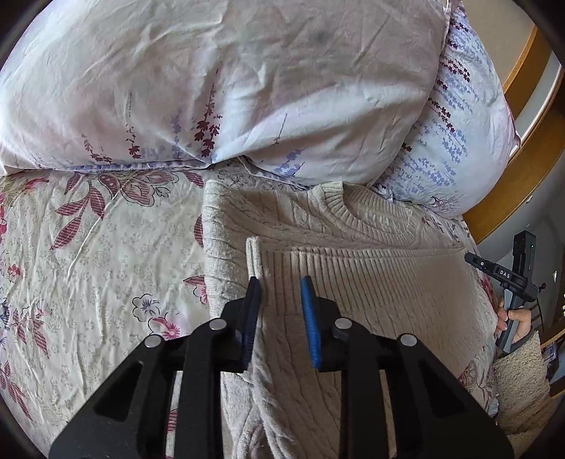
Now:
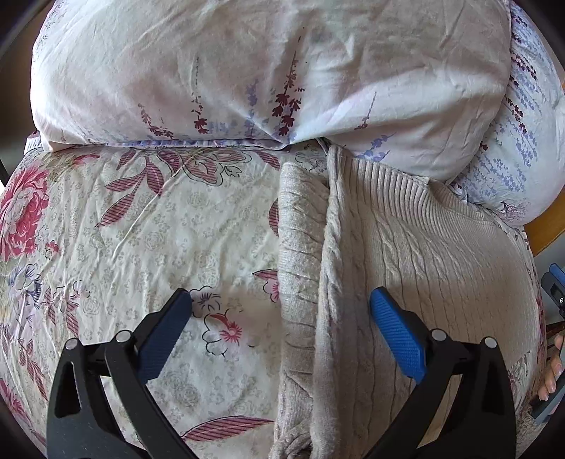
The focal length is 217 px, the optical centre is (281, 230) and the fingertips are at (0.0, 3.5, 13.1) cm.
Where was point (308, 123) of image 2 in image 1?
[226, 146]
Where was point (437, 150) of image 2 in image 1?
[351, 157]
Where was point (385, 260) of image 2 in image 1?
[305, 260]
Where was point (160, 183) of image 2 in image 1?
[102, 206]
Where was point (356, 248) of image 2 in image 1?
[274, 252]
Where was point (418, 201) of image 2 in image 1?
[336, 205]
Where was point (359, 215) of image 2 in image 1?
[274, 222]
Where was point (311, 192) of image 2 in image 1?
[229, 206]
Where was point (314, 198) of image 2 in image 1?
[231, 211]
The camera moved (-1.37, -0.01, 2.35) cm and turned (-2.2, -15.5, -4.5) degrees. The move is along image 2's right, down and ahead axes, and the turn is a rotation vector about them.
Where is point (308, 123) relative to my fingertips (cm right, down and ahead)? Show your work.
Match in image 1: (226, 146)
Lens distortion: too large to triangulate
Depth ≈ 14.3 cm
Right of the camera ≈ 1.9 cm
Down from the camera ≈ -7.7 cm
Offset = (right, down, depth) − fingertips = (1.9, -7.7, 14.3) − (0.0, 3.5, 13.1) = (1.9, -11.2, 1.2) cm
Between the fingers? no
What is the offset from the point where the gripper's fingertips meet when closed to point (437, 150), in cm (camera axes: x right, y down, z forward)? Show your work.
Match in image 1: (351, 157)
Lens distortion: too large to triangulate
Depth ≈ 14.6 cm
Right of the camera ≈ 13.8 cm
Down from the camera ≈ -7.1 cm
Offset = (right, down, depth) − fingertips = (13.8, -7.1, 14.6) − (0.0, 3.5, 13.1) = (13.8, -10.6, 1.5) cm
Between the fingers? no
